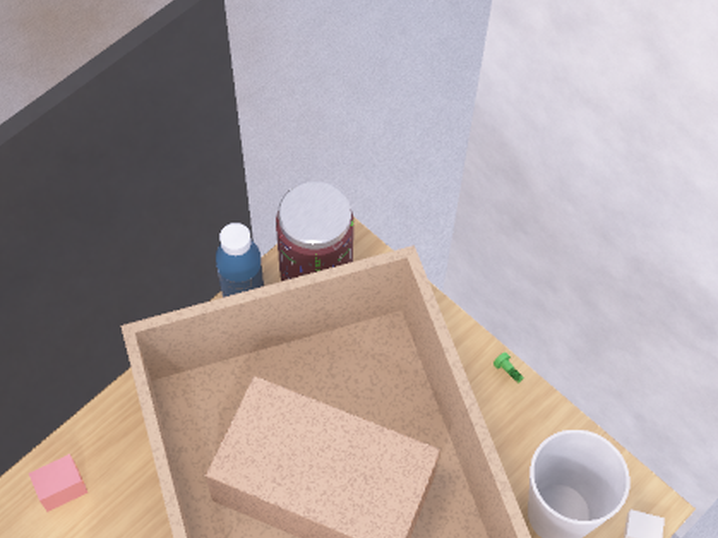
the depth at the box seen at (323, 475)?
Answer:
1.11 m.
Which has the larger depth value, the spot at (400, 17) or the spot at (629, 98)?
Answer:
The spot at (400, 17).
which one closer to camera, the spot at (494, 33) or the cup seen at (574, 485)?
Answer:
The cup seen at (574, 485).
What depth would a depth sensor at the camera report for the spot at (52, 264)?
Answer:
1.34 m.
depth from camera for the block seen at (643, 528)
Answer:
1.16 m.
